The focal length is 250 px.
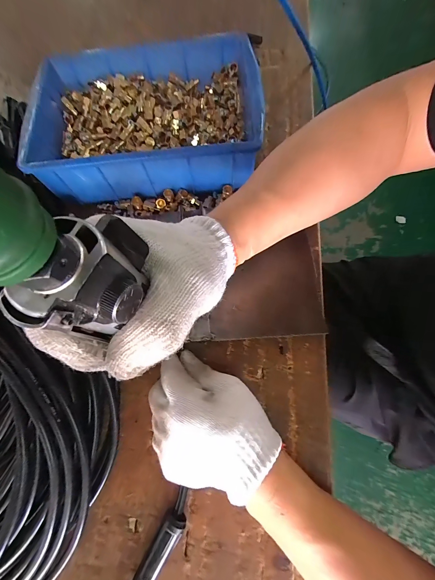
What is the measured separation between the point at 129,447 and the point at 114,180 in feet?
1.040

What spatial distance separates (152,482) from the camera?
10.37 inches

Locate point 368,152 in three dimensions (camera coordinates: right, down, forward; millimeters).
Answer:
(134, -122, 224)

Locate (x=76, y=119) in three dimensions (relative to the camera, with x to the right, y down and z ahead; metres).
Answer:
(-0.206, -0.249, 0.367)

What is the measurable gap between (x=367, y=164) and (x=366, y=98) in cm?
5.8

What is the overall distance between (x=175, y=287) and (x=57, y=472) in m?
0.230

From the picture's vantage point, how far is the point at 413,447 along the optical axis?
0.353 meters

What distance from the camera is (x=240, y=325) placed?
292 millimetres

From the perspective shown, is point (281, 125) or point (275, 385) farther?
point (281, 125)

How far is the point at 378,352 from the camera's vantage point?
36.7 centimetres

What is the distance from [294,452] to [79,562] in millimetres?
234

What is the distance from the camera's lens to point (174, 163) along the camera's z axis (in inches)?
11.69

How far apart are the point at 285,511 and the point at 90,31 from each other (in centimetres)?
84.0

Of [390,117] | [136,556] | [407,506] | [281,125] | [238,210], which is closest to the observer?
[238,210]

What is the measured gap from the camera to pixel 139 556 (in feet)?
0.797

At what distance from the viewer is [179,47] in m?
0.343

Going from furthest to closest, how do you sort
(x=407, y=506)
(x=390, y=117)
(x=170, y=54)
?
(x=407, y=506) > (x=170, y=54) > (x=390, y=117)

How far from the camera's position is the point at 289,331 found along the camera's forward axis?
28.6cm

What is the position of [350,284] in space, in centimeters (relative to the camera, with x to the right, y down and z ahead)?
(23.3, -1.0, 44.1)

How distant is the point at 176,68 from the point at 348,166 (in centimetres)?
31.2

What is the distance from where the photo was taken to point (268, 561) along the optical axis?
9.29 inches

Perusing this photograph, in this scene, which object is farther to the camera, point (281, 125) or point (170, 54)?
point (281, 125)

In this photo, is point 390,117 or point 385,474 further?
point 385,474
